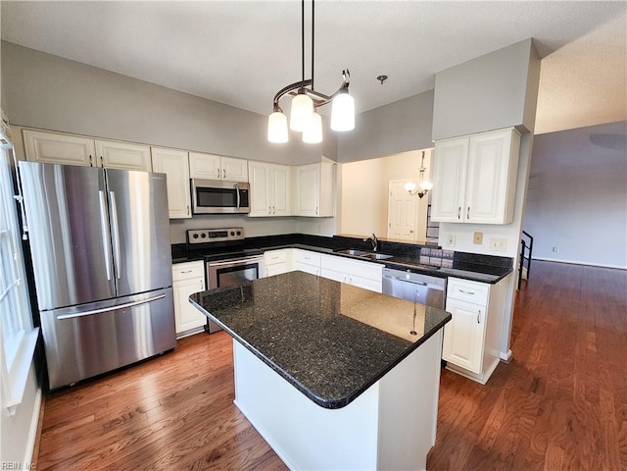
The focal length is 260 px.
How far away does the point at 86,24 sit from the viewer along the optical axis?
6.05ft

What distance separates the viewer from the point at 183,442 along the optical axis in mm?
1655

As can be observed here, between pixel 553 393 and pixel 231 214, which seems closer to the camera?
pixel 553 393

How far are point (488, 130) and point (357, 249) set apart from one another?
77.5 inches

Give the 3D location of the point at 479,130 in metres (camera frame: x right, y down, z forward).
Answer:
(1.41, -0.89, 2.22)

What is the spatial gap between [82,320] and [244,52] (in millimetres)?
2550

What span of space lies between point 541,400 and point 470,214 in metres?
1.53

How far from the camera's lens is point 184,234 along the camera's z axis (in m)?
3.19

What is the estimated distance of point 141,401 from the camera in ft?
6.53

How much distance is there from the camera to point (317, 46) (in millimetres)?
2080

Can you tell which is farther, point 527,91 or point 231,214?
point 231,214

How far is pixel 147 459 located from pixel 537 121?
5654mm

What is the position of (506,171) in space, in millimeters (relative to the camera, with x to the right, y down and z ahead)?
(1582, -525, 2131)

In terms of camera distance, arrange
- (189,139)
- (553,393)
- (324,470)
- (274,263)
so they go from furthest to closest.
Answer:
(274,263) → (189,139) → (553,393) → (324,470)

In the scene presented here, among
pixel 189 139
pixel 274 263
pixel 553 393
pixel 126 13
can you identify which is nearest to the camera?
pixel 126 13

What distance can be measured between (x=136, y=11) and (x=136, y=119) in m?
1.16

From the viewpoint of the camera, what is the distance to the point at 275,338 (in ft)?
3.78

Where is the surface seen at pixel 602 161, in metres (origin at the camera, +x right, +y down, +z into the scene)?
(6.74, -1.73, 6.09)

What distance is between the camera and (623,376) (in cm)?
225

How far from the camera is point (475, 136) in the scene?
227cm

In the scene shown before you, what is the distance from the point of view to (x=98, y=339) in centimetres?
219

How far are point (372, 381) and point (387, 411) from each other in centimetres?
31

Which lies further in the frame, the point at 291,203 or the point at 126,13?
the point at 291,203
